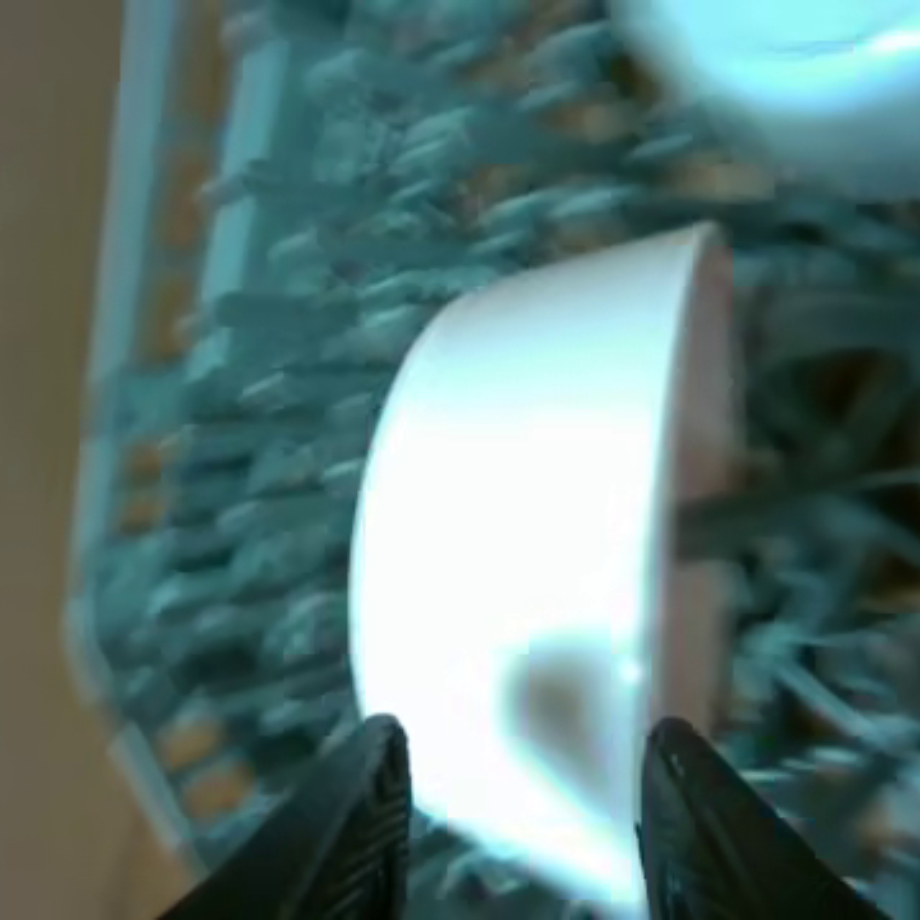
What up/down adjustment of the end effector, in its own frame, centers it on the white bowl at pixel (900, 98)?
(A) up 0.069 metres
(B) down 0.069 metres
(A) up 0.069 metres
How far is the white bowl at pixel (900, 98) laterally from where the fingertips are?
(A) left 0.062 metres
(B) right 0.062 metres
(B) right 0.062 metres
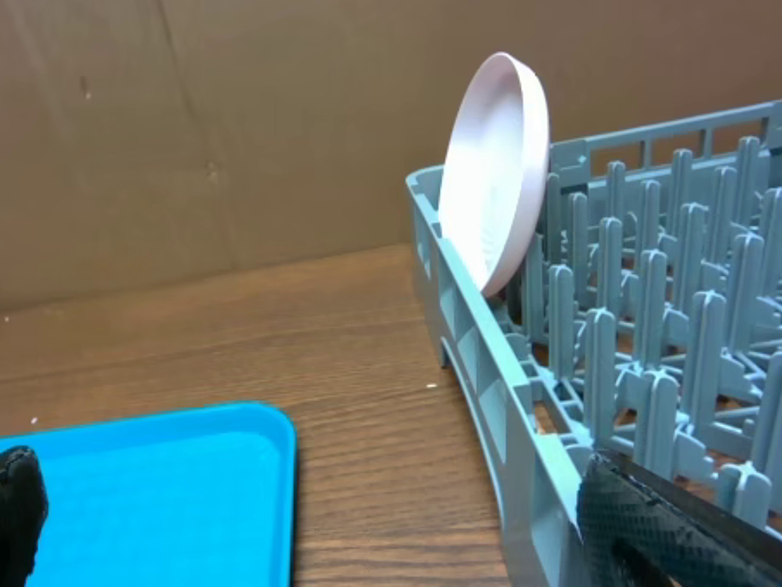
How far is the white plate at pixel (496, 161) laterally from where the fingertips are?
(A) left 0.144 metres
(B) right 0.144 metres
(B) right 0.144 metres
